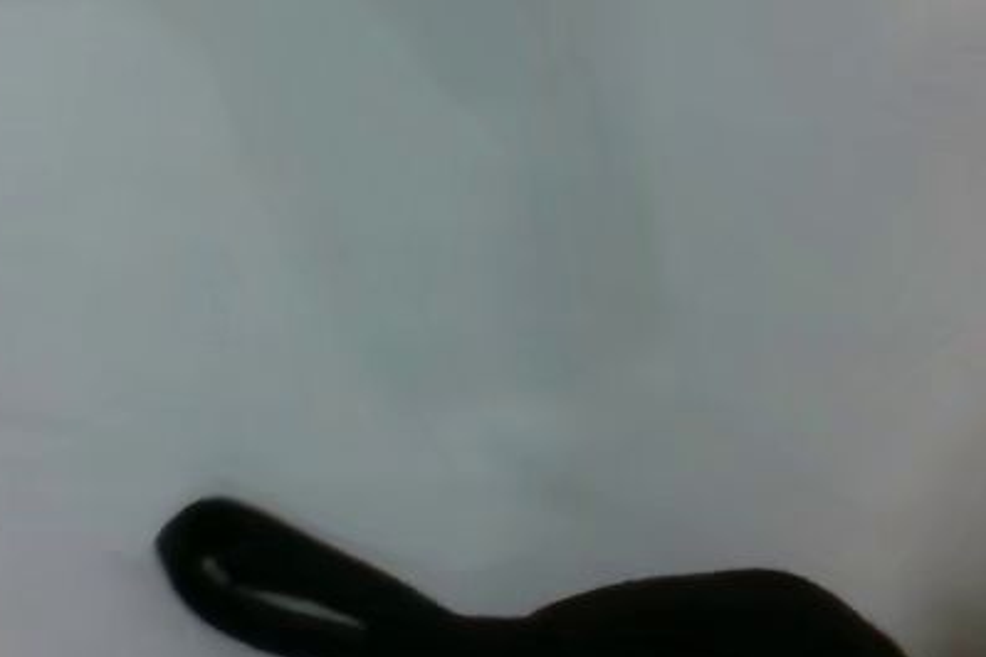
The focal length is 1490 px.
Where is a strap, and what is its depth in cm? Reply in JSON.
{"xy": [290, 571], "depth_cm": 20.9}
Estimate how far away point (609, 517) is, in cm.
22.0
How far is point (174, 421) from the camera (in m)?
0.220
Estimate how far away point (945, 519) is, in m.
0.224
